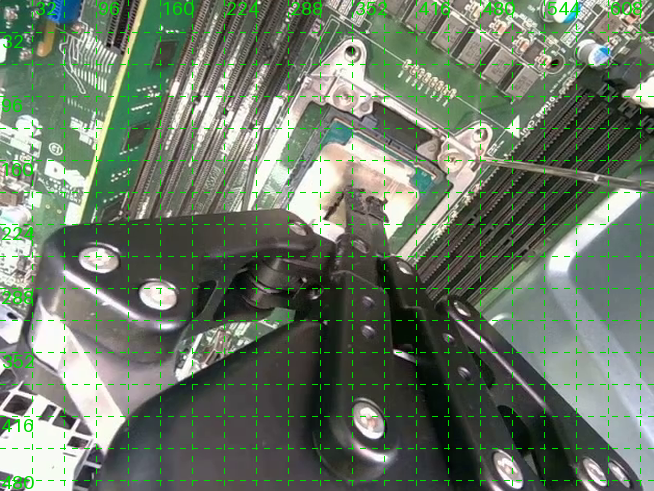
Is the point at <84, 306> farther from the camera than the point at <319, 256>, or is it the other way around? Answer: the point at <319, 256>
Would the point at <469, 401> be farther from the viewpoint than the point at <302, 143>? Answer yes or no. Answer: no
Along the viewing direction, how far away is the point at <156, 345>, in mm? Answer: 66 millimeters
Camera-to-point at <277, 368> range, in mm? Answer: 71 millimeters
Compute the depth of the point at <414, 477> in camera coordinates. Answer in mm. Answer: 64 millimeters
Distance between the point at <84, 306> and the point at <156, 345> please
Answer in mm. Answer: 12 millimeters
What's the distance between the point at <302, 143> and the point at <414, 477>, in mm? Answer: 119 millimeters
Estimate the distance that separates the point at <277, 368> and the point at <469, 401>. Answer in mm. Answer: 36 millimeters
